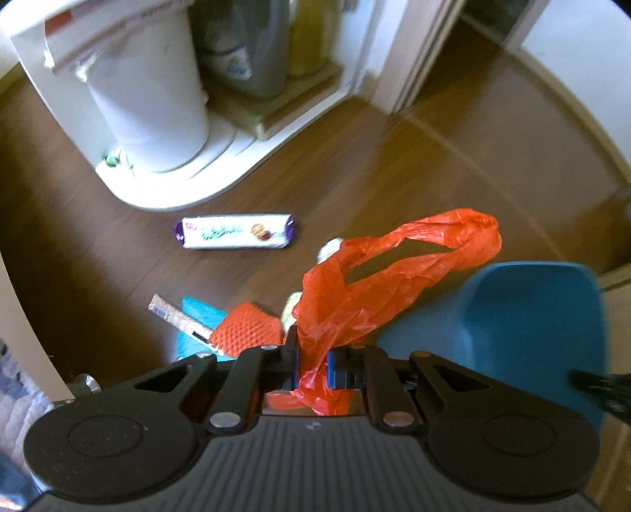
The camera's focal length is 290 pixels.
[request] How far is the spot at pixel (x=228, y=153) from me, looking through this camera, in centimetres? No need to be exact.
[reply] 53
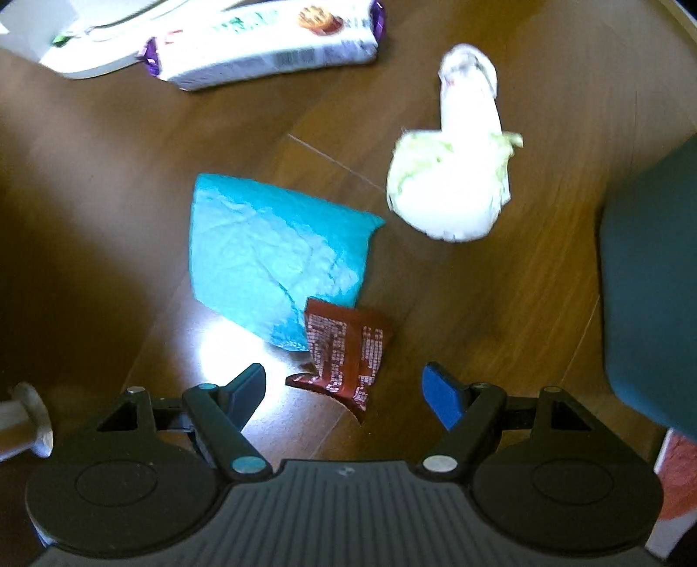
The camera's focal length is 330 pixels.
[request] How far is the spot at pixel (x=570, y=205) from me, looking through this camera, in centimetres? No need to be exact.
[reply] 22
